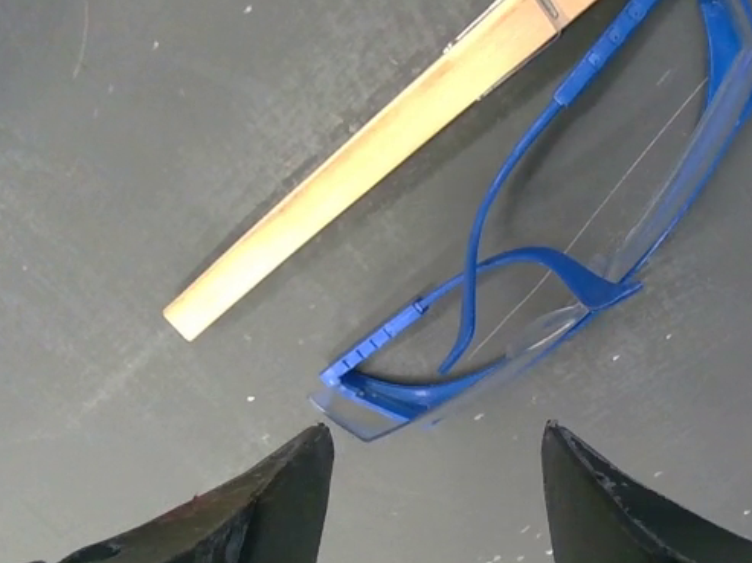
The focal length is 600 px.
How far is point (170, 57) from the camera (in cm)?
15.7
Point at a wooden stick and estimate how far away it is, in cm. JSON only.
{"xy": [531, 14], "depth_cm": 12.8}
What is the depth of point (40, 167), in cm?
17.5
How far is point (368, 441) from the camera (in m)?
0.21
